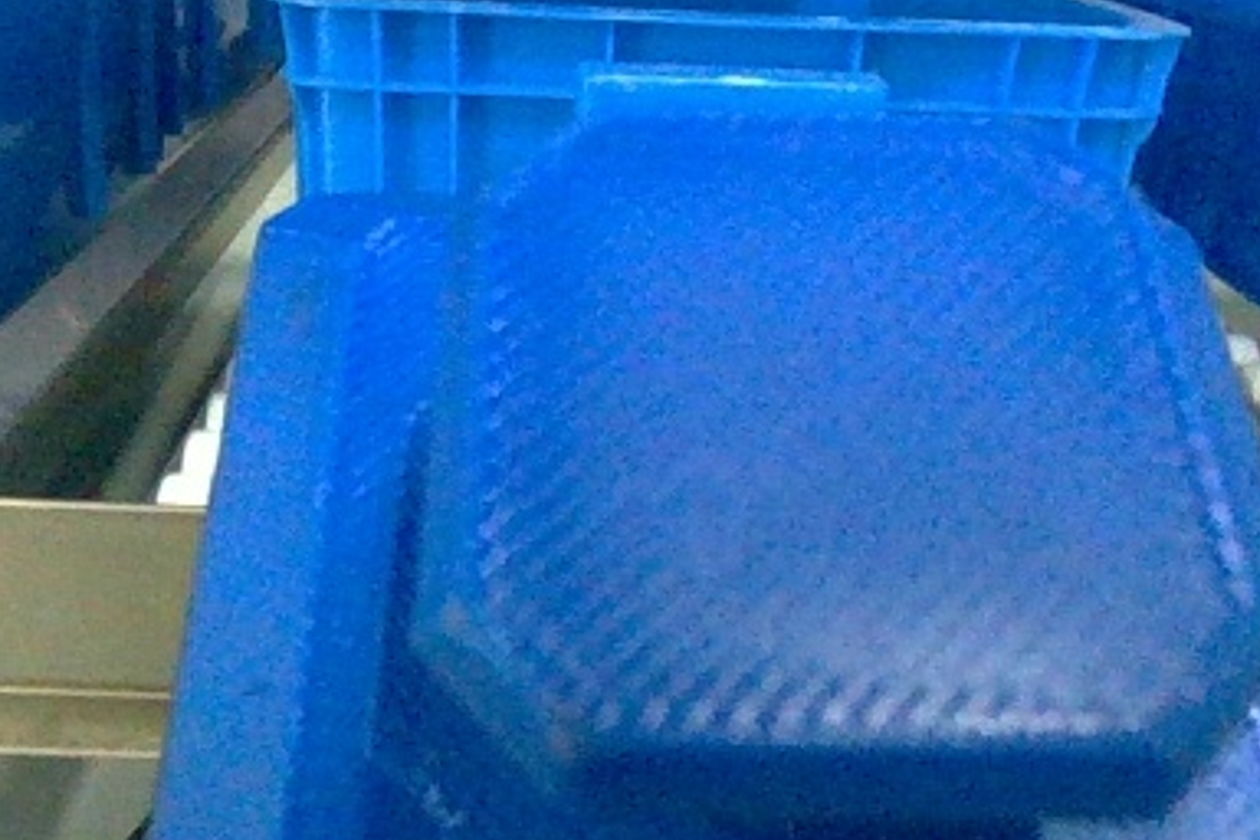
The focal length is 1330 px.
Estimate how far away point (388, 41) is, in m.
0.45
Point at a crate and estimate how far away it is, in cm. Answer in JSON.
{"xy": [451, 37], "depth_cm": 44.2}
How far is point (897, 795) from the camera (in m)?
0.07
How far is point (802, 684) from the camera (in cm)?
6.9
